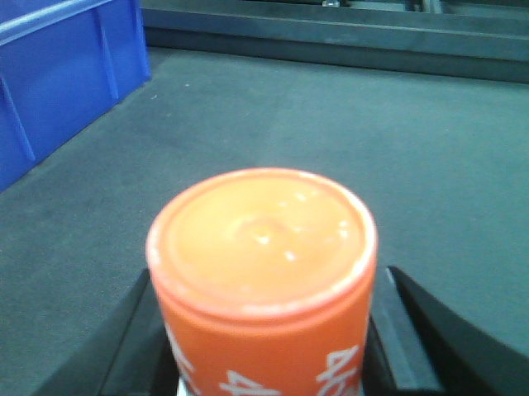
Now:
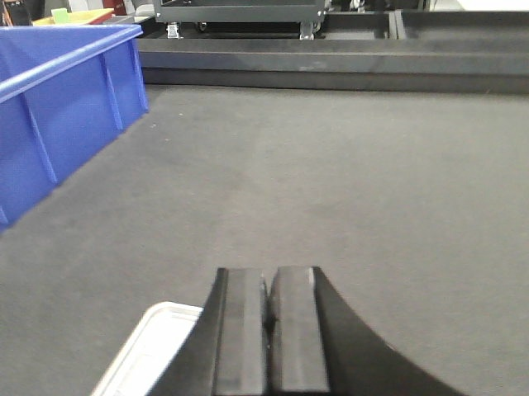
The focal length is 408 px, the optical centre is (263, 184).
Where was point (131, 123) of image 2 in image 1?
[129, 92]
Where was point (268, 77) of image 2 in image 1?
[289, 47]
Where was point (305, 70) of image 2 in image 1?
[331, 43]
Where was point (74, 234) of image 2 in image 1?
[49, 229]
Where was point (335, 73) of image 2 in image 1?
[367, 49]
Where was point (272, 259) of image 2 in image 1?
hidden
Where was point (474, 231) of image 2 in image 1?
out of view
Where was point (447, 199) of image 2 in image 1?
[502, 217]
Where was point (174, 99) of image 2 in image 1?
[181, 66]
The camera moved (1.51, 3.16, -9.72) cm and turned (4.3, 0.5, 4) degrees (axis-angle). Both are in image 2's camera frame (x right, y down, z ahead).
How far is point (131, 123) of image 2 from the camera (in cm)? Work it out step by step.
Match in image 1: (129, 92)
Lens distortion: small
With the camera's turn undone = (129, 92) rotated by (-4.3, -0.5, -4) degrees = (122, 133)
Shift in y = 133 - 123 = 10 px
Pixels from centre = 133 - 184 = -51 px
Depth = (focal length · move down - pixels from centre · move ahead) / shift = (408 · 3.16 - (-51) · (-9.72)) / 10 = (1289.28 - 495.72) / 10 = 793.56 / 10 = 79.4 cm
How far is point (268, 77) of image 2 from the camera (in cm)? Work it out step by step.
Match in image 1: (289, 47)
Lens distortion: small
With the camera's turn undone = (289, 47) rotated by (-4.3, -0.5, -4) degrees = (277, 79)
Shift in x = 277 - 268 = 9 px, too small to triangulate
Estimated depth ≈ 92.7 cm
